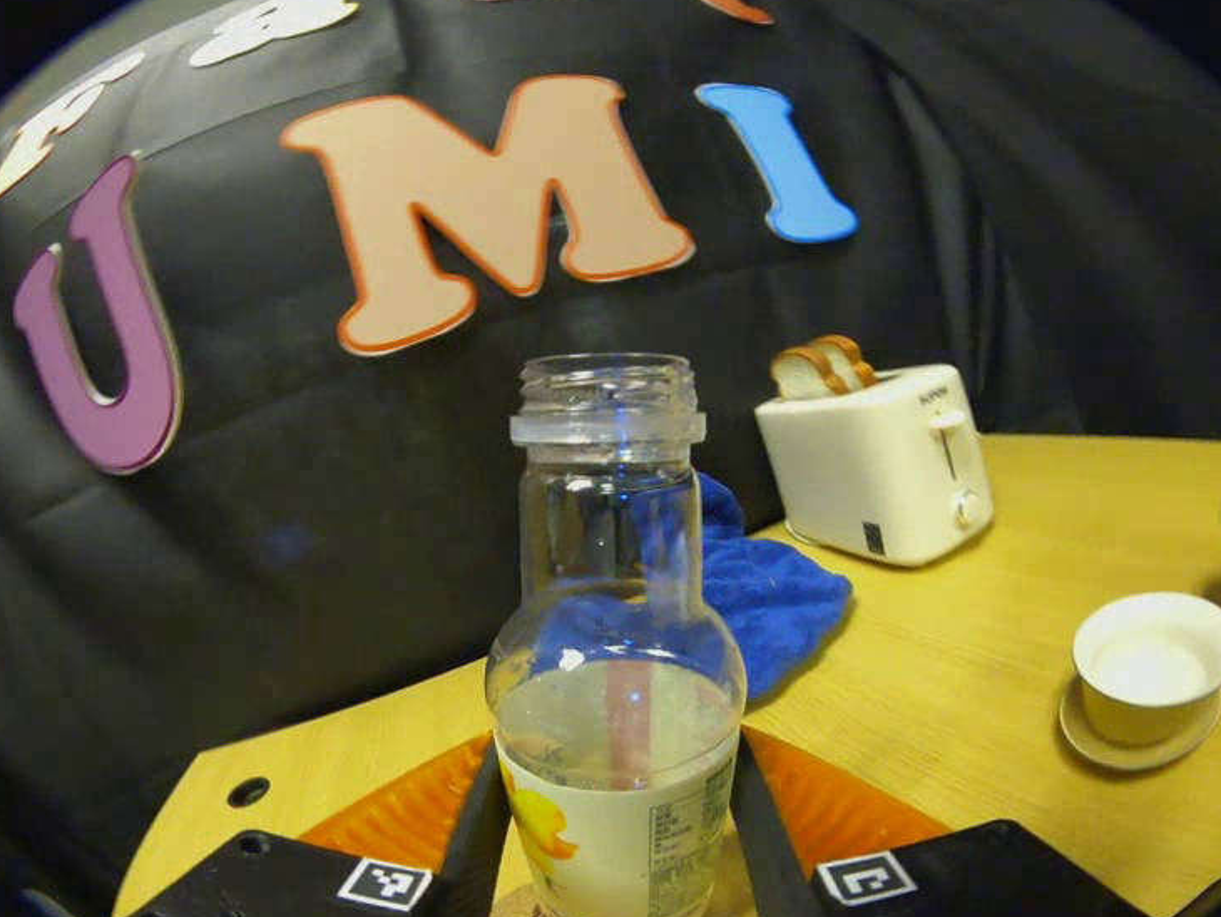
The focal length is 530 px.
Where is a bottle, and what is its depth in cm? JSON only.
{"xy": [616, 675], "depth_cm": 9.9}
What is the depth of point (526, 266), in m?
0.419
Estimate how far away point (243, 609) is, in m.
0.396
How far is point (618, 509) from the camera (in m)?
0.097
